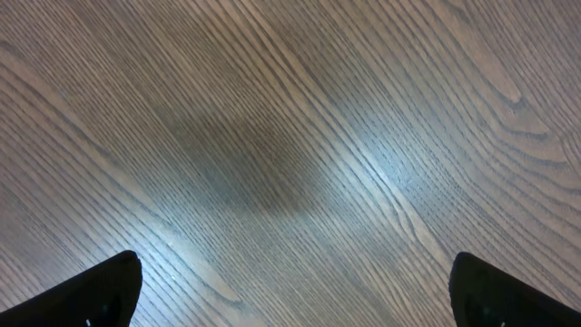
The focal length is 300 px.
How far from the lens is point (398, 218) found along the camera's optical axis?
0.242 m

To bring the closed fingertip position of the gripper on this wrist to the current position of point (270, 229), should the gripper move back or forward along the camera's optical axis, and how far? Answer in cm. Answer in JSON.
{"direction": "forward", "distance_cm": 14.6}

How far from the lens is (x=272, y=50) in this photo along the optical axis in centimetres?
22.4

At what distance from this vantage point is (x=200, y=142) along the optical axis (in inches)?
9.10

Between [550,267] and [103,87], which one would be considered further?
[550,267]

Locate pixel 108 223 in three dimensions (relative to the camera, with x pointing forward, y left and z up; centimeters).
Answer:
(23.8, 14.9, -4.8)

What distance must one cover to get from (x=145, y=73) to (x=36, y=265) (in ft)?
0.602

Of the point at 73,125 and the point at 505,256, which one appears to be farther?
the point at 505,256

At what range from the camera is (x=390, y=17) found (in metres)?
0.222

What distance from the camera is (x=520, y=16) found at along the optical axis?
22.4cm

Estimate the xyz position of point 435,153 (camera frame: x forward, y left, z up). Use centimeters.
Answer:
(23.6, -11.5, 0.9)

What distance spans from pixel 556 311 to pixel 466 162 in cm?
19.8

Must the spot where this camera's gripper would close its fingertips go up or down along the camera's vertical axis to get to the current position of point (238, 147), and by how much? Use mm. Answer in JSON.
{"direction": "up", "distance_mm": 47}

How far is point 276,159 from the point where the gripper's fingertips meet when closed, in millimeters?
144

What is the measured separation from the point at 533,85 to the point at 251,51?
0.730 feet

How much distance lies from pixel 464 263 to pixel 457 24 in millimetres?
210

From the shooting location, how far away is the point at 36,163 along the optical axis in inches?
9.10

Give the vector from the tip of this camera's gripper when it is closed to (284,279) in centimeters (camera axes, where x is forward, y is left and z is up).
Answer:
(15.1, 0.5, -6.2)

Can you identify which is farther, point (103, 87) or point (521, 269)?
point (521, 269)

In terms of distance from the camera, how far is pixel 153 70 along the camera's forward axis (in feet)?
0.734

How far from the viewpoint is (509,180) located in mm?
240

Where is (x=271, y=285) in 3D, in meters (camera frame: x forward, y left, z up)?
(0.247, 0.017, -0.102)

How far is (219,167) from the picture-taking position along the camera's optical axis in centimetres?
23.4

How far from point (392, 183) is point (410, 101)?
66 mm

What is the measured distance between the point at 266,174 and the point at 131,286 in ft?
0.514
